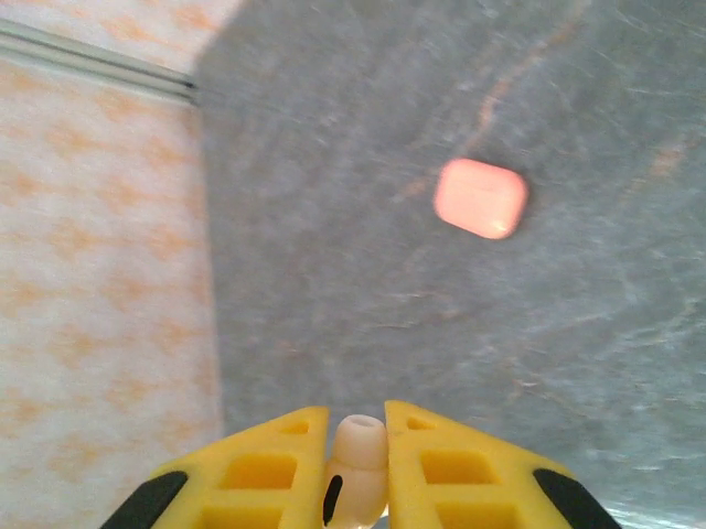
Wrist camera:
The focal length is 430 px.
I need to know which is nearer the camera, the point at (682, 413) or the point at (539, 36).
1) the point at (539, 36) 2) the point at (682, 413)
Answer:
2
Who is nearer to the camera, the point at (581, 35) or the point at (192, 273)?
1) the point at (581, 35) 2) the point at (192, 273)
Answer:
1
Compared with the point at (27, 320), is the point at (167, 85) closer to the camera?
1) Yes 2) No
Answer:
2
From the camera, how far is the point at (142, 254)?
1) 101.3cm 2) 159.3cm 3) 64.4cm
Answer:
3
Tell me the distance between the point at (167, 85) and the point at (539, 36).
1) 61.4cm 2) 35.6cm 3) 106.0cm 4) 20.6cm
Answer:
1
